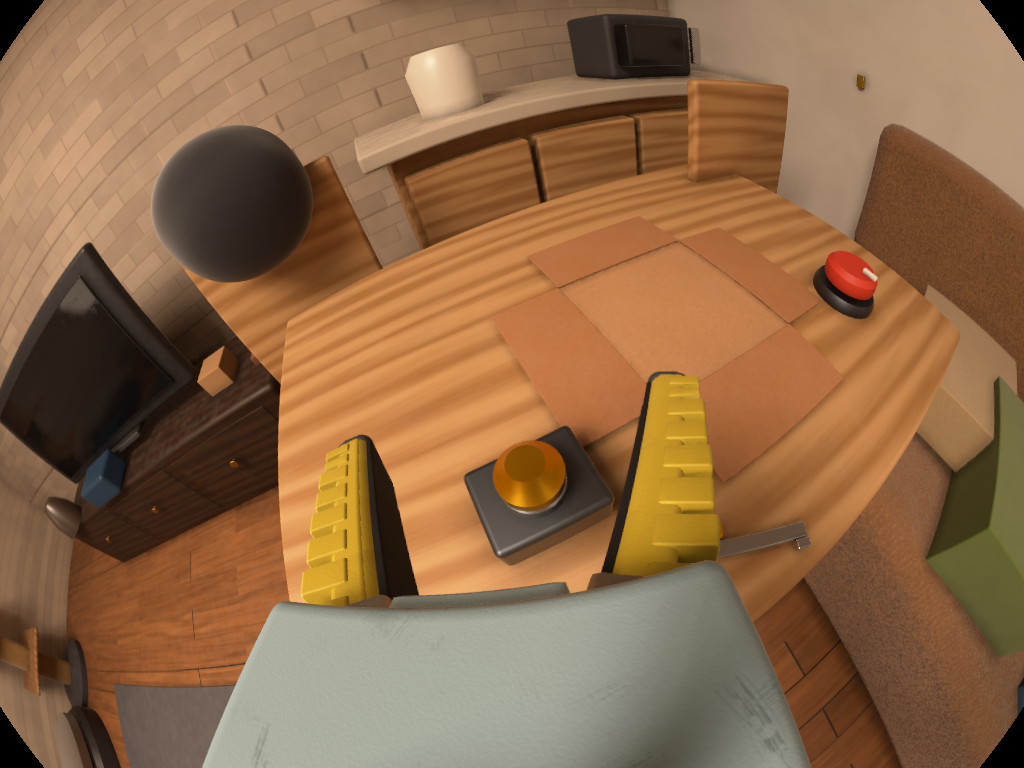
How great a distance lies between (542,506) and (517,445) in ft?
0.158

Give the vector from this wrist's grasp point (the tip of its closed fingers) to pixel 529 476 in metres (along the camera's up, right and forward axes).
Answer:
(-0.040, 0.012, 0.094)

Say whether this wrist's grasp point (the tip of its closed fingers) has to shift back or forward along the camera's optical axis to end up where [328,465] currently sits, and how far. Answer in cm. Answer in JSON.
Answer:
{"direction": "back", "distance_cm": 2.0}

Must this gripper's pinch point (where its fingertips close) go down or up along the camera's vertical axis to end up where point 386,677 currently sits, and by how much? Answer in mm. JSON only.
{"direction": "down", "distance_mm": 19}

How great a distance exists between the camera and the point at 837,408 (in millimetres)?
285

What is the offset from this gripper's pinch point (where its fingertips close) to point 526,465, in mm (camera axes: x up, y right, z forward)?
(-33, 10, 99)

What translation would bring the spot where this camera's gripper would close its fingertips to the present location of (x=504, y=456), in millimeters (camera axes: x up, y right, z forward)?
(-31, -5, 116)

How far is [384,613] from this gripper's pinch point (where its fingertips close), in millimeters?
95

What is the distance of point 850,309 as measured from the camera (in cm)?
34.0

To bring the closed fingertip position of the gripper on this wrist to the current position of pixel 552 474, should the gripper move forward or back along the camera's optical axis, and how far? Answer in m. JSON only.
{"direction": "forward", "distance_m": 0.099}

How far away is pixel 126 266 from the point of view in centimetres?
84.0

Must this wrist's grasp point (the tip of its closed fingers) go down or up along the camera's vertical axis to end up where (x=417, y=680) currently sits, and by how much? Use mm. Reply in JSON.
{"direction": "down", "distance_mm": 18}

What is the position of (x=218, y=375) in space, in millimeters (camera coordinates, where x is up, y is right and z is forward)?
(29, -986, 949)

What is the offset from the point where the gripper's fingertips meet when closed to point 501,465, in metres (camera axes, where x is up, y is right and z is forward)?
(-0.036, -0.007, 0.109)

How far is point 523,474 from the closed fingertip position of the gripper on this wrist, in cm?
10.3

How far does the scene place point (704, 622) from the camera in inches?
1.34

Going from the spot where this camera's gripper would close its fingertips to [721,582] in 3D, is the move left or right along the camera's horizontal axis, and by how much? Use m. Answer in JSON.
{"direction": "right", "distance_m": 0.029}

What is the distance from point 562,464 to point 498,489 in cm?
4.8

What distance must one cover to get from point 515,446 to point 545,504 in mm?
48

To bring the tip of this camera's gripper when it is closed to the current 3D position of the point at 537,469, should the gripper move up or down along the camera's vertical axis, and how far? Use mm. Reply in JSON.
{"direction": "down", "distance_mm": 35}
